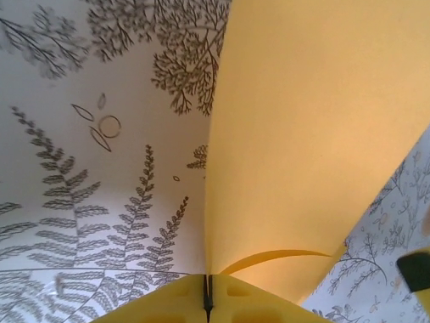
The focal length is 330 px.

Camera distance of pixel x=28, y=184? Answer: 3.8 inches
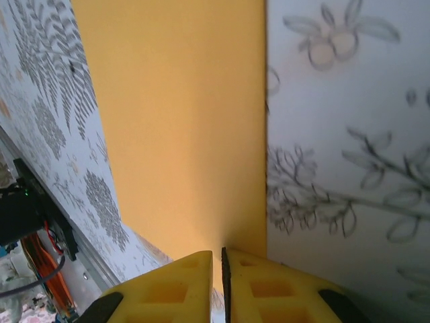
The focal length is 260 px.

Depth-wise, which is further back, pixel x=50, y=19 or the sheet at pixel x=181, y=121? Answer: pixel x=50, y=19
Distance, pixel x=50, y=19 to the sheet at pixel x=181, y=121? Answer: 4.0 inches
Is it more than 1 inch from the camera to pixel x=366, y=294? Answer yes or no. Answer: yes
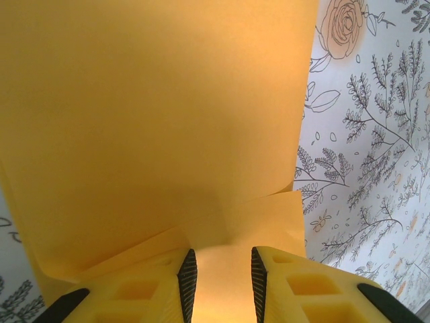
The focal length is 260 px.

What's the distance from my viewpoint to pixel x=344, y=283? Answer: 2.5 inches
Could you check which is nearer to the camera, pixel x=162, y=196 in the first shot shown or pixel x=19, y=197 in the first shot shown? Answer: pixel x=19, y=197 in the first shot shown
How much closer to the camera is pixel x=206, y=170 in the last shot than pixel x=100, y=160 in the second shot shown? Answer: 2.6 inches
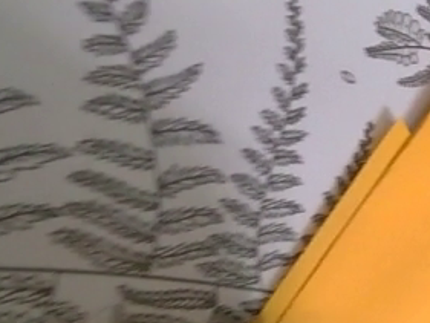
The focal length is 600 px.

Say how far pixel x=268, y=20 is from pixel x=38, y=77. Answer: 1.5 inches
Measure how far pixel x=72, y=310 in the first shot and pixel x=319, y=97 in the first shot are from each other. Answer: 5.0 inches
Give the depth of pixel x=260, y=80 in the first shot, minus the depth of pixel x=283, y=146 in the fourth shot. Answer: 1.1 inches
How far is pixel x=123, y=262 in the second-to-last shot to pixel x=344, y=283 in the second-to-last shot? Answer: 2.4 inches
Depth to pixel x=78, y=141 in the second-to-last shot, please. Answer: 2.4 inches
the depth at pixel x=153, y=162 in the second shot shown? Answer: 4.2 inches
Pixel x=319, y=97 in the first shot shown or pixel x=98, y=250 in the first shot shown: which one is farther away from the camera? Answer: pixel x=319, y=97 in the first shot shown
